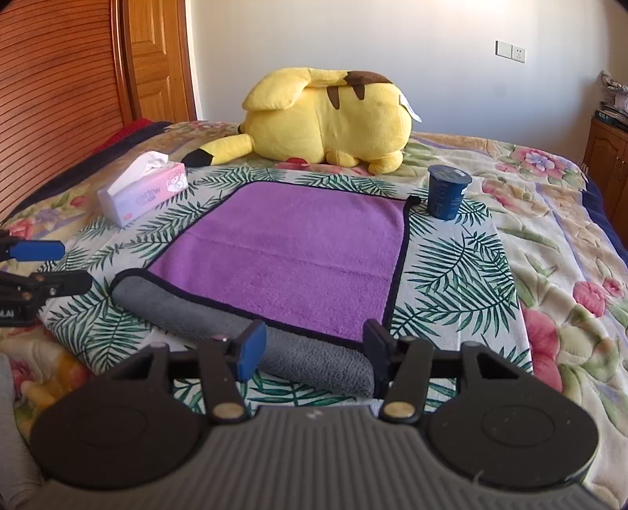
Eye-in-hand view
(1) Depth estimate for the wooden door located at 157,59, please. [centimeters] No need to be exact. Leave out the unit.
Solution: 121
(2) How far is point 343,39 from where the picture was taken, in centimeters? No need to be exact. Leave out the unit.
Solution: 121
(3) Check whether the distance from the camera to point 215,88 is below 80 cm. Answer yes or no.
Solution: No.
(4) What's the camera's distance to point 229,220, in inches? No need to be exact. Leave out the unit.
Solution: 15
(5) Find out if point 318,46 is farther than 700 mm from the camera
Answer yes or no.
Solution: Yes.
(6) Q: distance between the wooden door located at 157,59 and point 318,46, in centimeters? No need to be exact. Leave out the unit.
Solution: 94
